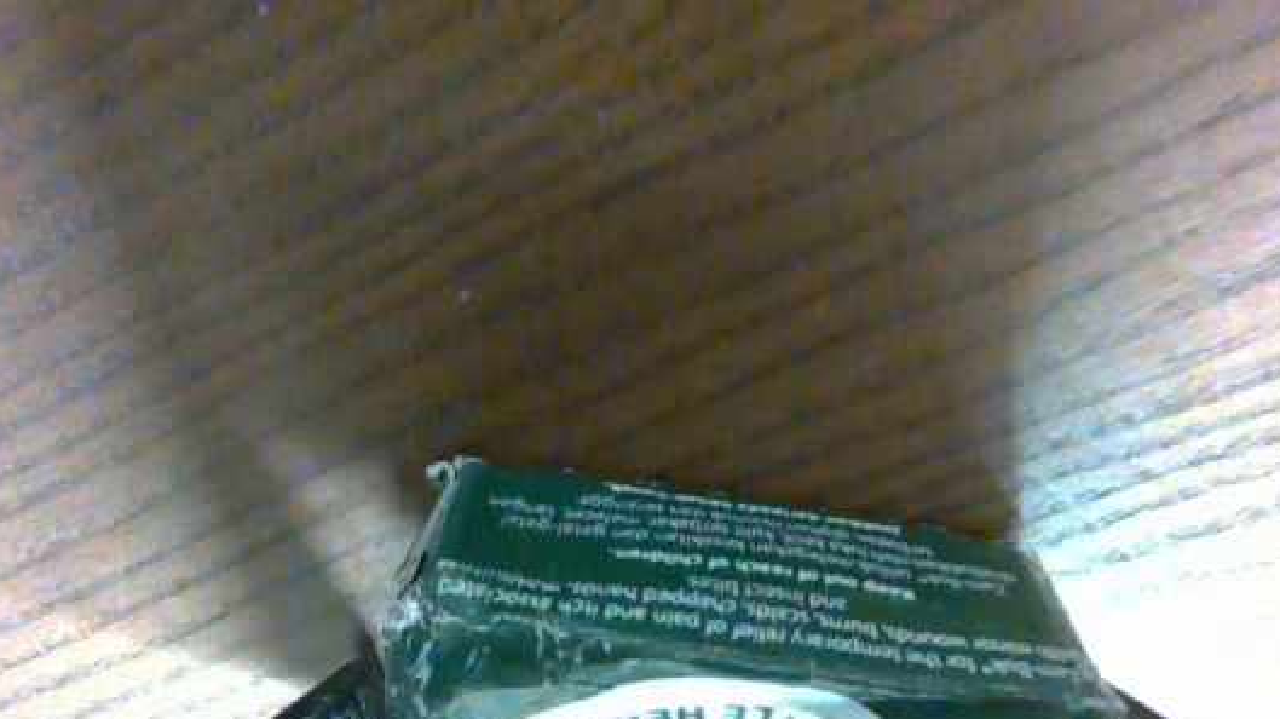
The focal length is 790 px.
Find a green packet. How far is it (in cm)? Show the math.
Position in the image: (719, 681)
Opposite edges: (385, 664), (1090, 664)
Apparent size = 1090 - 385 = 705 px
Actual size: about 6.3 cm
Distance = focal length * actual size / apparent size = 790 * 6.3 / 705 = 7.1 cm
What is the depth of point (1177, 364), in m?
0.078
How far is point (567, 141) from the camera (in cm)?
6.9
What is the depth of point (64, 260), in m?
0.073
